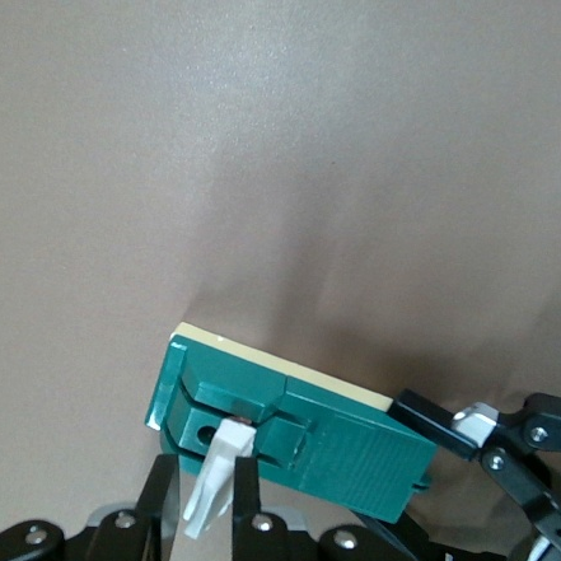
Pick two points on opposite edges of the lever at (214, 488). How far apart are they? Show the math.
True span ≈ 4.8 cm
Opposite edges: (194, 538), (242, 420)
Span in the image = √((242 − 194)² + (538 − 420)²) = 127 px
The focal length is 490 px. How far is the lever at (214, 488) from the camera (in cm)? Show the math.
Distance = focal length × true span / span in the image = 490 × 4.8 / 127 = 18.5 cm
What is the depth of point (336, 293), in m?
0.21
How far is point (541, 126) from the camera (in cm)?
18.8
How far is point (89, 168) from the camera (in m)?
0.21
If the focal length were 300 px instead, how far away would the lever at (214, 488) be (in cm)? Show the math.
Distance = focal length × true span / span in the image = 300 × 4.8 / 127 = 11.3 cm
